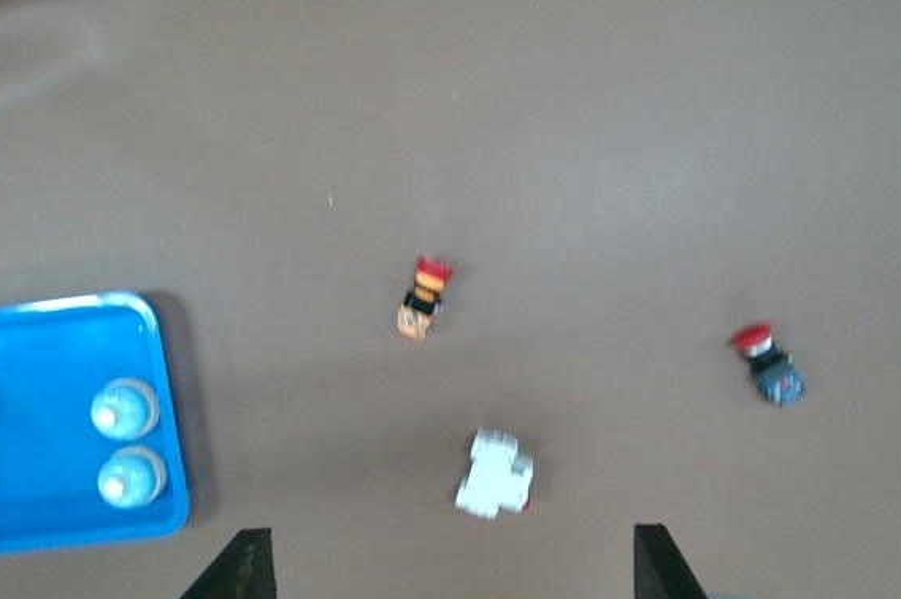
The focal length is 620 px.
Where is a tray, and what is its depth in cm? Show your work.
Pixel: (51, 352)
Opposite edges: (62, 299), (87, 542)
Apparent span = sqrt((87 - 62)^2 + (542 - 299)^2) = 244 px
Physical span: about 26.3 cm
Distance = focal length * physical span / apparent span = 620 * 26.3 / 244 = 66.8 cm
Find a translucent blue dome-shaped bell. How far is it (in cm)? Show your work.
Pixel: (126, 408)
Opposite edges: (124, 379), (124, 439)
Apparent span = 439 - 379 = 60 px
Physical span: about 6.3 cm
Distance = focal length * physical span / apparent span = 620 * 6.3 / 60 = 65.1 cm
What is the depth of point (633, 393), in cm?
63.9
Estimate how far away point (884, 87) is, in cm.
59.5
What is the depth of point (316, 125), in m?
0.630
